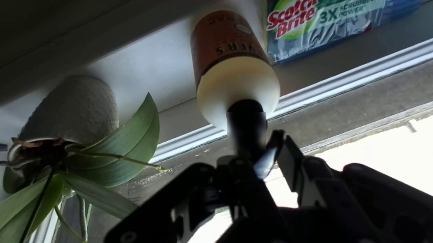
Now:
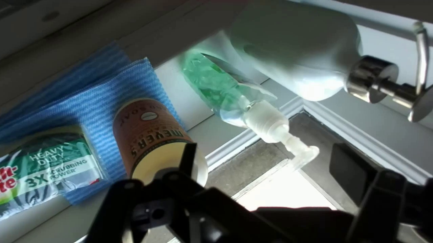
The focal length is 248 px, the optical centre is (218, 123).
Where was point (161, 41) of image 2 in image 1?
out of view
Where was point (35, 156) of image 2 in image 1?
out of view
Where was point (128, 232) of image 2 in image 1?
on the gripper
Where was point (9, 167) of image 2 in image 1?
out of view
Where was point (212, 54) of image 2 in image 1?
out of view
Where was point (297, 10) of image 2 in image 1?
out of view
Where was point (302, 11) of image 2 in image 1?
out of view
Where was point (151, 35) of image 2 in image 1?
out of view
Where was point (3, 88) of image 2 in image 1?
out of view
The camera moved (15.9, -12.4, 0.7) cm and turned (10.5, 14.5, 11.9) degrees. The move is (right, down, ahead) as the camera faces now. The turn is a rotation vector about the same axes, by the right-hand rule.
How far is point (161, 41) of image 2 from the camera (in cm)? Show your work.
In image 1: out of view, so can't triangulate
Estimated depth ≈ 28.8 cm
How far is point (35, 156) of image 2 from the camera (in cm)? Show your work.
In image 1: out of view, so can't triangulate
Estimated depth ≈ 23.9 cm
